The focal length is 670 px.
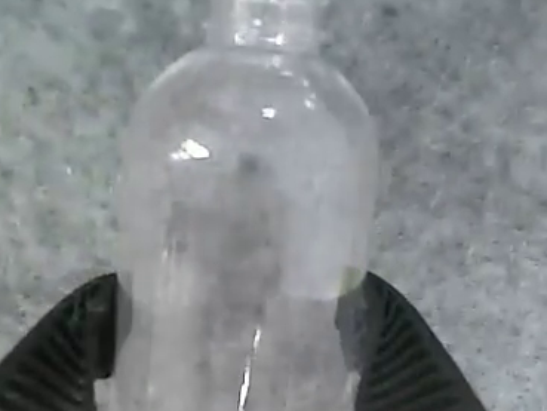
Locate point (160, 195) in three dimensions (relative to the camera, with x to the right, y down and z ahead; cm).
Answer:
(-2.2, -0.2, 13.0)

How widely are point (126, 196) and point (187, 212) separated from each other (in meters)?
0.01

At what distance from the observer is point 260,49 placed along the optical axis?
124mm

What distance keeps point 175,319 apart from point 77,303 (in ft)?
0.09

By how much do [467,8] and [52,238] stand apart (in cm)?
9.6

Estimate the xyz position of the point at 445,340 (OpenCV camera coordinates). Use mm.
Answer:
(40, 32, 159)

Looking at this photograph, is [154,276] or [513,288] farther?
[513,288]

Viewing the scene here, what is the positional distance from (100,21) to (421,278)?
88 mm

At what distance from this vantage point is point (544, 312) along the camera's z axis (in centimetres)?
16.0

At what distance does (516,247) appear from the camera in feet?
0.50

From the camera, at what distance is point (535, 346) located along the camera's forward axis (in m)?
0.16

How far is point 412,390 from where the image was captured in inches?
3.93

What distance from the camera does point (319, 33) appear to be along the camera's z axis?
12.9 centimetres

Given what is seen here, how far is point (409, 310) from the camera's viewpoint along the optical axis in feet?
0.38

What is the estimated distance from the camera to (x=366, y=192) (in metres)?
0.14

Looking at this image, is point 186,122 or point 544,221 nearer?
point 186,122

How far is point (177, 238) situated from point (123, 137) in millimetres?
23

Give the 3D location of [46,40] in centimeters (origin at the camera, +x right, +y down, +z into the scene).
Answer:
(-4.2, -3.1, 12.4)

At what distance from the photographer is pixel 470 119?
5.60 inches

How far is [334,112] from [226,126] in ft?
0.07

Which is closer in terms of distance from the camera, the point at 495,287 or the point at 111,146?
the point at 111,146
